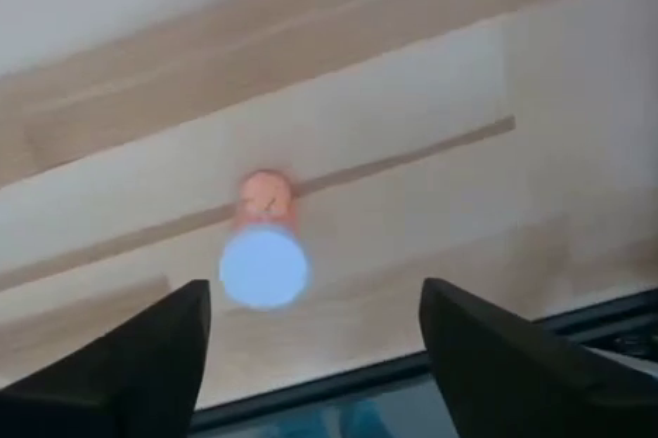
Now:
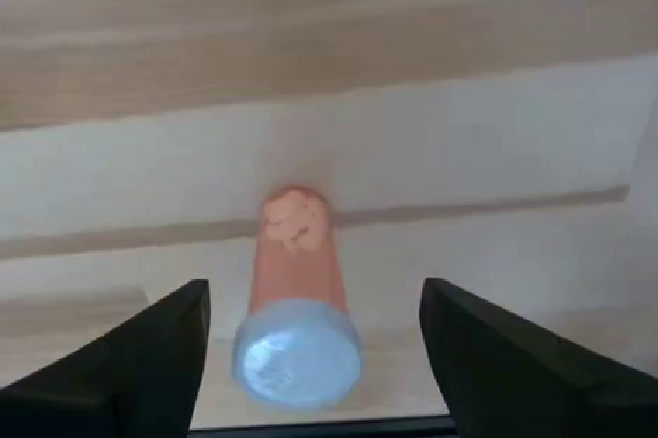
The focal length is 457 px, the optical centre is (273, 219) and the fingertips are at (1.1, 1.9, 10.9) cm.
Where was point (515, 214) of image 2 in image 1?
[431, 157]
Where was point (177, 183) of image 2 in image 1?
[175, 184]
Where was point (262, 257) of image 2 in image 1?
[244, 228]
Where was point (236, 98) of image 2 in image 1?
[207, 113]
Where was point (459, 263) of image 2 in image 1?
[399, 207]
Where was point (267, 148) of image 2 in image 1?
[235, 144]
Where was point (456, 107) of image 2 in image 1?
[363, 86]
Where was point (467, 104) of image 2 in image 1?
[370, 83]
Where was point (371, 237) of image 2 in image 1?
[327, 199]
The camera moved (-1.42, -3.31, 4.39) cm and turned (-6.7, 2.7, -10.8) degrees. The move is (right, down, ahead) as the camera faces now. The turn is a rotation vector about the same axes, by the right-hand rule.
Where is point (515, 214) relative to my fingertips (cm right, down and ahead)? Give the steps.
Match in image 1: (431, 157)
Lens distortion: small
Corrected for the turn = (431, 157) rotated by (6.7, -2.7, 10.8) degrees = (424, 132)
Disparity in x = 424 - 515 = -91 px
Pixels from centre = 424 - 273 = 151 px
Depth = (focal length * move right - pixels from centre * move ahead) / disparity = (457 * (-1.42) - 151 * 4.39) / (-91) = (-648.94 - 662.89) / (-91) = -1311.83 / (-91) = 14.4 cm
Right of the camera = (x - centre x) * depth / focal length = (515 - 273) * 14.4 / 457 = 7.6 cm
Down from the camera = (y - centre y) * depth / focal length = (214 - 219) * 14.4 / 457 = -0.2 cm
From the fingertips = (right, down, depth) - fingertips = (7.6, -0.2, 14.4) - (1.1, 1.9, 10.9) = (6.5, -2.1, 3.5) cm
Between the fingers? no
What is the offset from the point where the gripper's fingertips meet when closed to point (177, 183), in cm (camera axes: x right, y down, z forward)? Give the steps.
Match in image 1: (175, 184)
Lens distortion: small
Corrected for the turn = (175, 184) rotated by (6.7, -2.7, 10.8) degrees = (164, 109)
Disparity in y = 109 - 183 = -74 px
Pixels from centre = 109 - 219 = -110 px
Depth = (focal length * move down - pixels from centre * move ahead) / disparity = (457 * (-3.31) - (-110) * 4.39) / (-74) = (-1512.67 - (-482.9)) / (-74) = -1029.77 / (-74) = 13.9 cm
Right of the camera = (x - centre x) * depth / focal length = (177 - 273) * 13.9 / 457 = -2.9 cm
Down from the camera = (y - centre y) * depth / focal length = (183 - 219) * 13.9 / 457 = -1.1 cm
From the fingertips = (right, down, depth) - fingertips = (-2.9, -1.1, 13.9) - (1.1, 1.9, 10.9) = (-4.0, -3.0, 3.0) cm
Between the fingers? no
